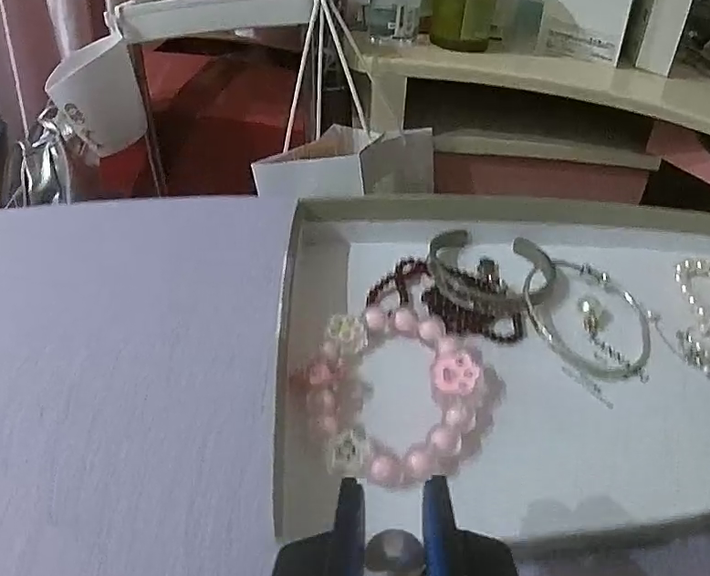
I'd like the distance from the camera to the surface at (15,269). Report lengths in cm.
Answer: 30.0 centimeters
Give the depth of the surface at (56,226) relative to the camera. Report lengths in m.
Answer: 0.331 meters
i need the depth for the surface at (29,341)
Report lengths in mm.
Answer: 255 millimeters
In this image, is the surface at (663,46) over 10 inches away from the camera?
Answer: yes
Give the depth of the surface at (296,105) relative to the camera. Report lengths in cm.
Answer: 55.8 centimeters
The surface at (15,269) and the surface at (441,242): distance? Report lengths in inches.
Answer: 10.0 inches
